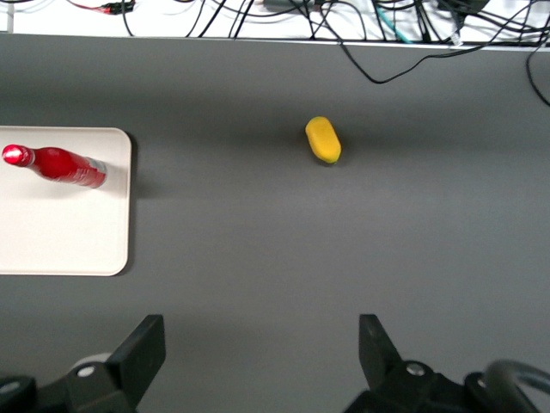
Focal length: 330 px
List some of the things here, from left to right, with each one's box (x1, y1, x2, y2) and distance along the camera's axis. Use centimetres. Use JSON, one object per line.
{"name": "white tray", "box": [0, 126, 131, 276], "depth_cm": 59.6}
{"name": "red bottle", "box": [3, 145, 107, 188], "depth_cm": 47.1}

